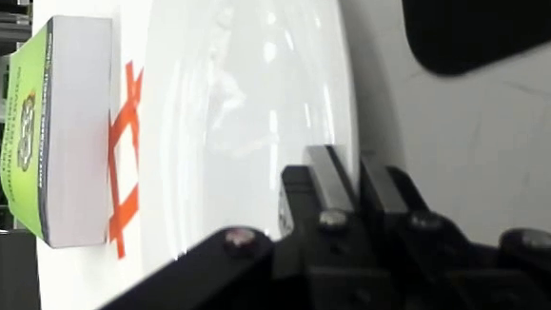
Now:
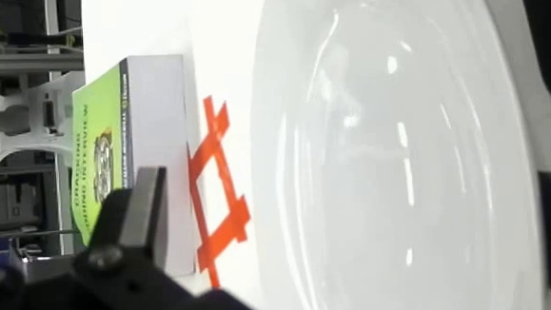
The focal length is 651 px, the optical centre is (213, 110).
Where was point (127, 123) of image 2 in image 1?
[48, 84]
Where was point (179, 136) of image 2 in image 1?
[102, 102]
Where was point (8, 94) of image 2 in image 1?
out of view
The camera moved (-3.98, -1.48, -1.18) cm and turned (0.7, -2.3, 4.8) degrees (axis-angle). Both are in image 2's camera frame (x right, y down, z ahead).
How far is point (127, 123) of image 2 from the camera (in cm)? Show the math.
Same point in image 1: (48, 84)
Lens distortion: small
Corrected for the turn = (48, 84) rotated by (-0.7, 2.3, -4.8) degrees = (74, 105)
Shift in x = 74 - 127 = -53 px
Pixels from centre = 74 - 213 = -139 px
Depth = (focal length × move right - pixels from centre × move ahead) / shift = (651 × (-3.98) - (-139) × (-1.18)) / (-53) = (-2590.98 - 164.02) / (-53) = -2755 / (-53) = 52.0 cm
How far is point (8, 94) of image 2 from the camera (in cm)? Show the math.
Same point in image 1: out of view, so can't triangulate
Depth ≈ 229.8 cm
